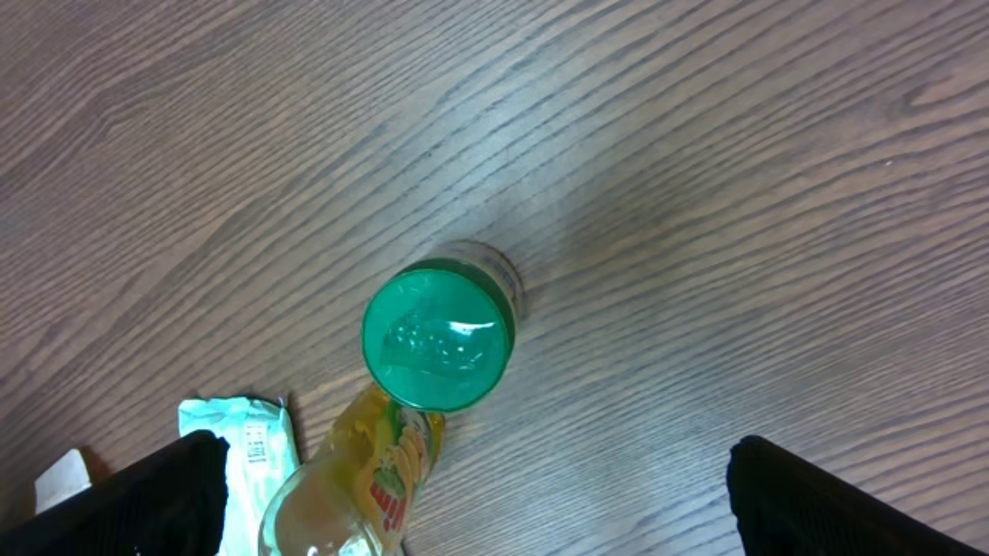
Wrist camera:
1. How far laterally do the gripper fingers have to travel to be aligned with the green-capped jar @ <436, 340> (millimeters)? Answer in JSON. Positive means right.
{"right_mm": -23}
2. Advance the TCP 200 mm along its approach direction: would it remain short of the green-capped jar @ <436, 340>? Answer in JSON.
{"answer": false}
